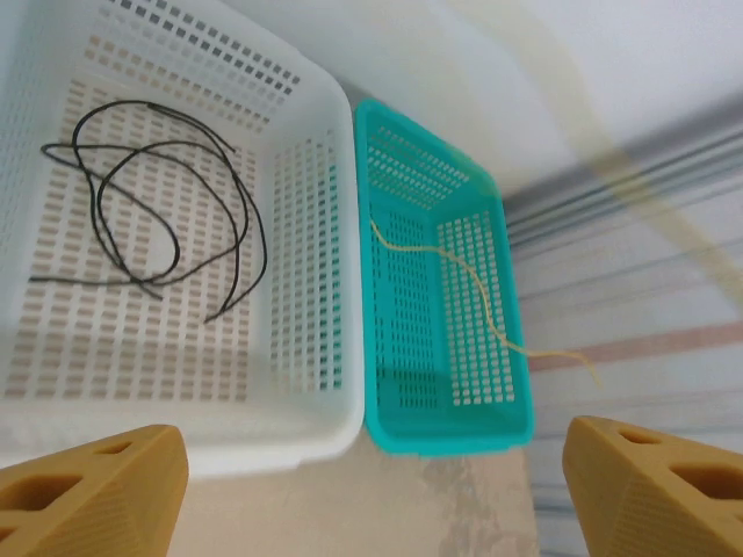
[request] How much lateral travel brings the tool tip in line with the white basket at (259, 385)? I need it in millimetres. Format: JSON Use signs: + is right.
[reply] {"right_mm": -98}
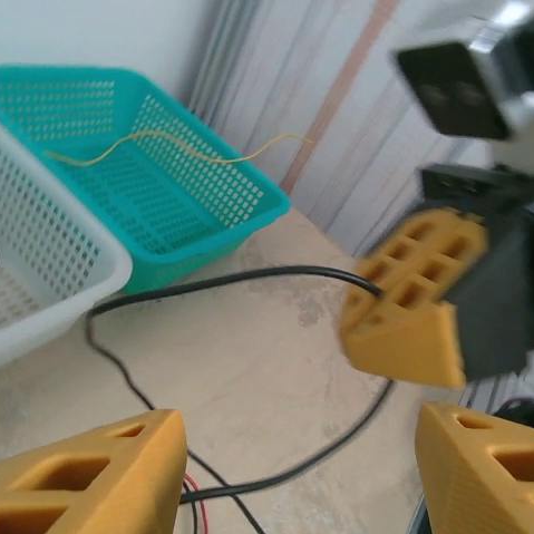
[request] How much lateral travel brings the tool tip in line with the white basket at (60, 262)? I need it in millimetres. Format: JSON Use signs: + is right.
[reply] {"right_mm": -235}
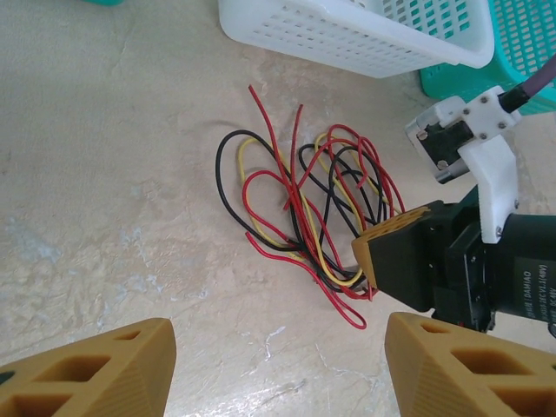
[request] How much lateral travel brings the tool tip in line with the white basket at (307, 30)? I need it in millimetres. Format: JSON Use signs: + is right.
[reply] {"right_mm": 23}
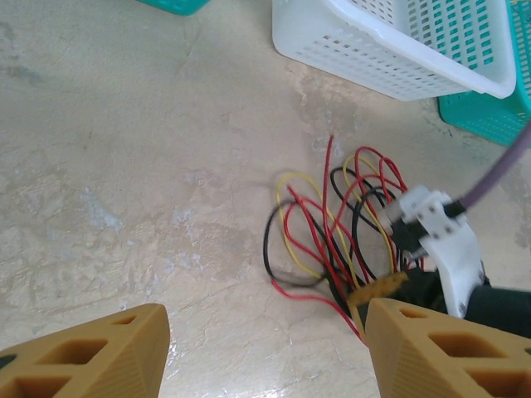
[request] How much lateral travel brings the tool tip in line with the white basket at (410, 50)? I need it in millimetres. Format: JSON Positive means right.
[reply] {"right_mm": 107}
